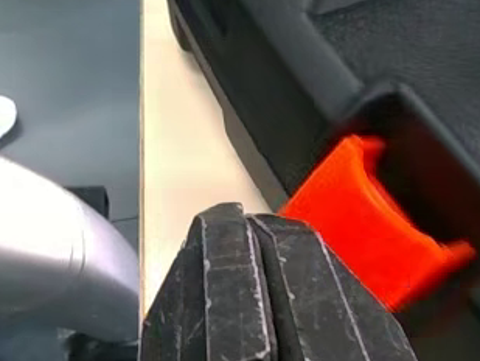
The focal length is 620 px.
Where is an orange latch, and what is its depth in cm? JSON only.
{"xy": [340, 201], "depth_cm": 11.8}
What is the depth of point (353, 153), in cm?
11.5
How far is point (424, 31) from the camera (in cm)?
12.5
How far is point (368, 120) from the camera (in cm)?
11.8
